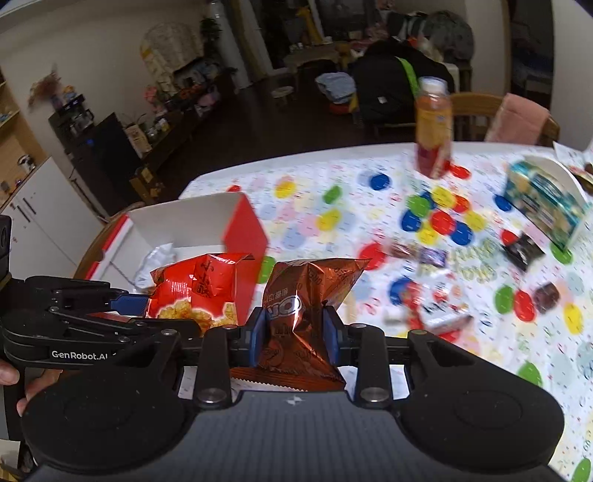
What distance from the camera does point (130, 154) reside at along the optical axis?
6.735 feet

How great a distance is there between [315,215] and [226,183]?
276 millimetres

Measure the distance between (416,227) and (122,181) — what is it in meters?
2.36

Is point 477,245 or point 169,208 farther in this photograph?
point 169,208

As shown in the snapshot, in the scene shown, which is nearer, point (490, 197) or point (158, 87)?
point (490, 197)

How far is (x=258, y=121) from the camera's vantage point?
2.85 m

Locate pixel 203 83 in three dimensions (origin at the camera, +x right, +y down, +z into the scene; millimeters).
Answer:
(-1285, -2352, 3348)

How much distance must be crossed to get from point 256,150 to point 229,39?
295.1 cm

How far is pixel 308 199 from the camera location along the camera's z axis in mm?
519

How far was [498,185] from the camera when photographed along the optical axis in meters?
0.41

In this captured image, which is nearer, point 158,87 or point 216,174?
point 216,174

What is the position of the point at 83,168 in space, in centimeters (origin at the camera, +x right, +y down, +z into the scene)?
(-179.8, -67.5, 181.2)

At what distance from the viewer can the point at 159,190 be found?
2293mm

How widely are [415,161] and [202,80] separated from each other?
4087 mm

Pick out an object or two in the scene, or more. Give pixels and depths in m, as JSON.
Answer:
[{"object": "brown foil bag", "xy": [307, 296], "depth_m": 0.138}]

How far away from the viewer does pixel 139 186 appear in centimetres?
210.8

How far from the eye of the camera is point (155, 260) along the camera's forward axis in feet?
1.55

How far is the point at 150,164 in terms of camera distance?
2341mm
